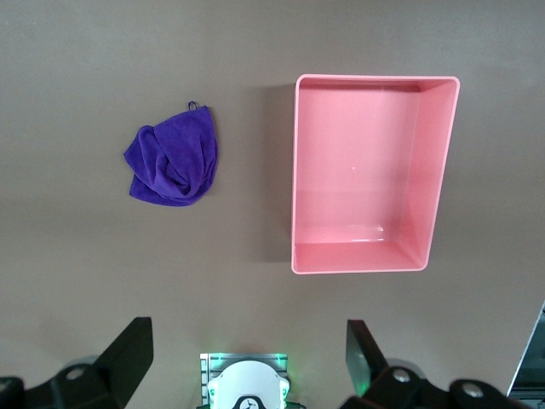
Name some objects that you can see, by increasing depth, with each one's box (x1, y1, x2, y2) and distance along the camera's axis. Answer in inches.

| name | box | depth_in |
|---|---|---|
| purple cloth | [123, 107, 218, 206] | 22.0 |
| pink plastic bin | [291, 74, 459, 274] | 23.7 |

